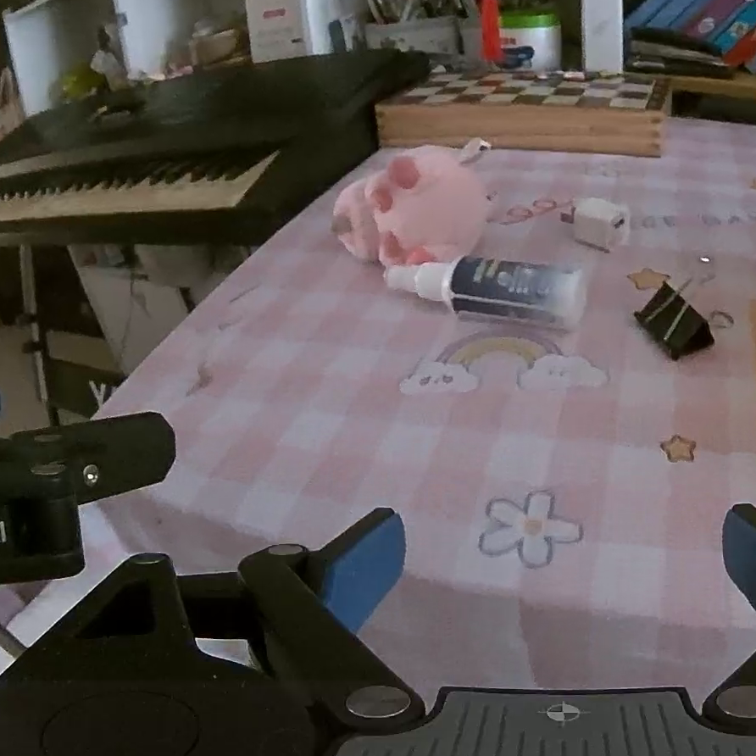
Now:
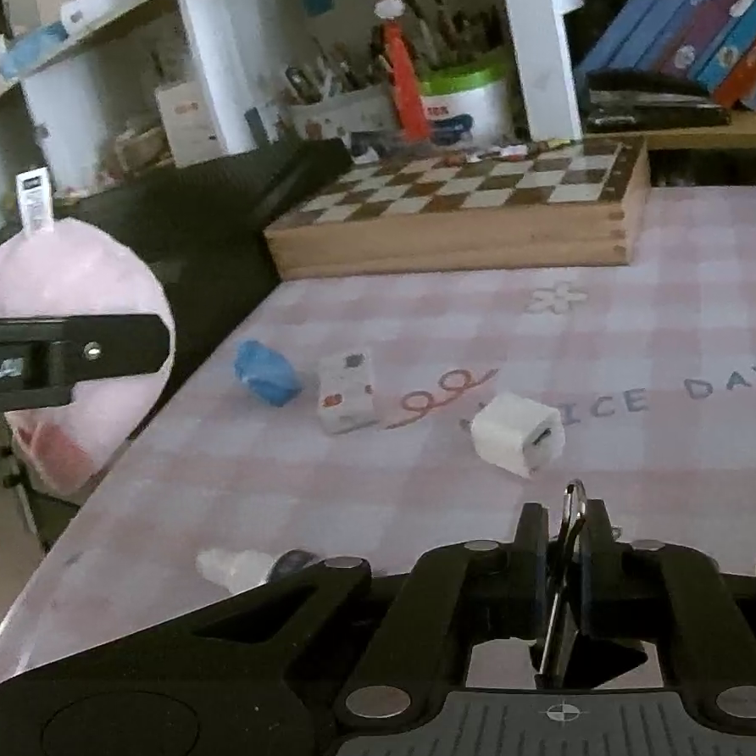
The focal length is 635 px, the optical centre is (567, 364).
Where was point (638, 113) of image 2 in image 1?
[666, 62]
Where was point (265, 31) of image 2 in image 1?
out of view
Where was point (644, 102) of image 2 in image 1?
[671, 54]
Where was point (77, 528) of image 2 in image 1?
[230, 282]
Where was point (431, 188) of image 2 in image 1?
[515, 90]
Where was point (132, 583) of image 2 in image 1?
[299, 304]
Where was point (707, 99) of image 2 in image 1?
[719, 59]
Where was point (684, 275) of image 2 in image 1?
[698, 166]
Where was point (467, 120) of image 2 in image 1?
[529, 51]
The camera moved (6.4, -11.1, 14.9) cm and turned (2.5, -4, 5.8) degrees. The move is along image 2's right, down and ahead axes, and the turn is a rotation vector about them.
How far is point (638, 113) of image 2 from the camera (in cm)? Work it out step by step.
In image 1: (666, 62)
Lens distortion: too large to triangulate
Estimated depth: about 52.8 cm
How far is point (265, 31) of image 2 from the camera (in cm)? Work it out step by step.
In image 1: out of view, so can't triangulate
Estimated depth: about 68.3 cm
